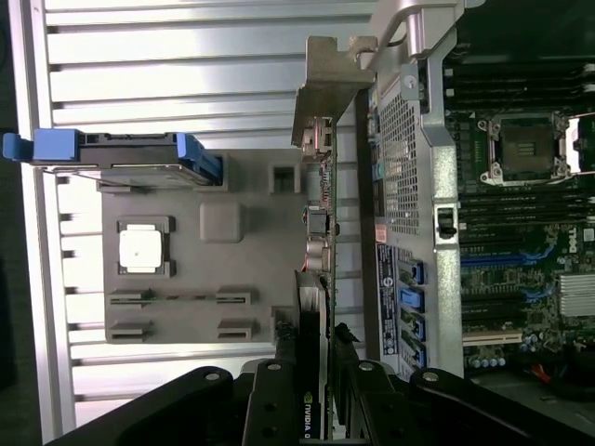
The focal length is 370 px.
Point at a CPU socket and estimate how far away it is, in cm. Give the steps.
Location: (525, 143)
Edges: (488, 151), (564, 148)
Span in the image = sqrt((564 - 488)^2 + (151 - 148)^2) = 76 px
Physical span: about 8.2 cm
Distance from the camera = focal length * physical span / span in the image = 370 * 8.2 / 76 = 39.9 cm
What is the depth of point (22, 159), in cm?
23.0
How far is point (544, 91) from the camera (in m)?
0.382
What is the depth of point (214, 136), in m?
0.398
